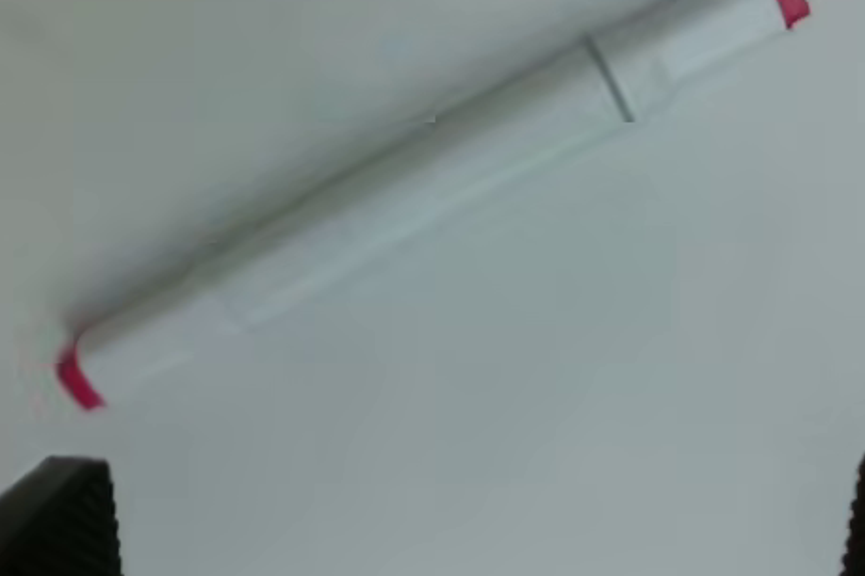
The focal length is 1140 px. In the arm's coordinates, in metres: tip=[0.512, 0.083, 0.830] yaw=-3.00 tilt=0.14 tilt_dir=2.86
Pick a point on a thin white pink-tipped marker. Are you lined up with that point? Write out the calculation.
Thin white pink-tipped marker: at (432, 176)
Spot straight below the gripper: (385, 118)
Offset right in the image ~ 0.009 m
Offset up in the image ~ -0.013 m
Image right, in the arm's axes = (cos(yaw), sin(yaw)) = (cos(-3.00), sin(-3.00)) = (-0.990, -0.141)
Image up, in the arm's axes = (-sin(yaw), cos(yaw)) = (0.141, -0.990)
Move = offset right * image right + offset up * image up = 0.009 * (-0.990, -0.141) + (-0.013) * (0.141, -0.990) = (-0.011, 0.012) m
Target = tip + move = (0.512, 0.083) + (-0.011, 0.012) = (0.501, 0.095) m
Length of the move = sqrt((-0.011)**2 + 0.012**2) = 0.016 m
Lined up (within 0.02 m)? 0.016 < 0.02, so yes
